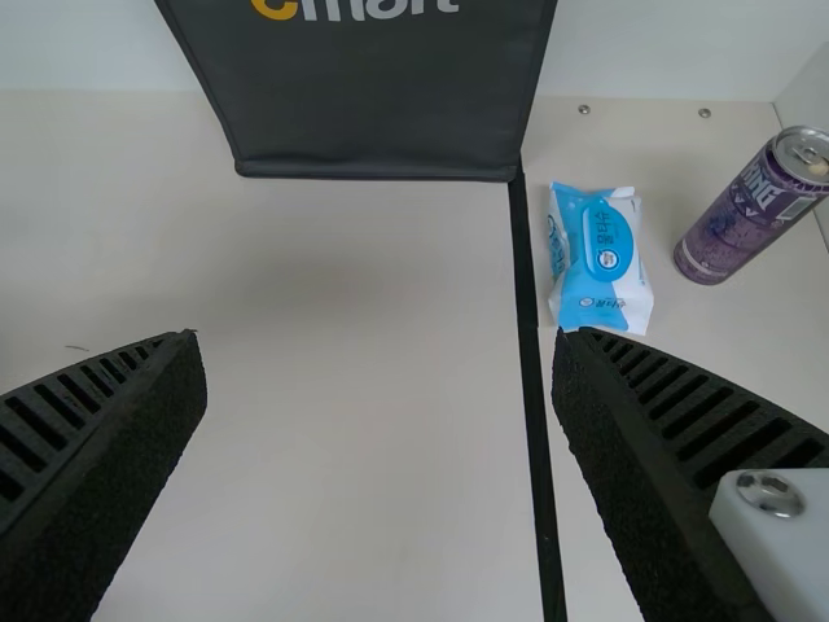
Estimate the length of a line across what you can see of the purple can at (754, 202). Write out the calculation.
Physical size: about 5.8 cm
Edge pixels: (735, 179), (781, 235)
Size in the image = sqrt((781 - 735)^2 + (235 - 179)^2) = 72 px
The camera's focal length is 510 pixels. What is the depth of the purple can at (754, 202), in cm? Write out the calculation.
Depth = focal length * physical size / size in the image = 510 * 5.8 / 72 = 41.1 cm
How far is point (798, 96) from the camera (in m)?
0.564
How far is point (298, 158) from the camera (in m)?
0.523
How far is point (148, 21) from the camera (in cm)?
51.4
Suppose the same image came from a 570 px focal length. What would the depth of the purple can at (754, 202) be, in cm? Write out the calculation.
Depth = focal length * physical size / size in the image = 570 * 5.8 / 72 = 45.9 cm
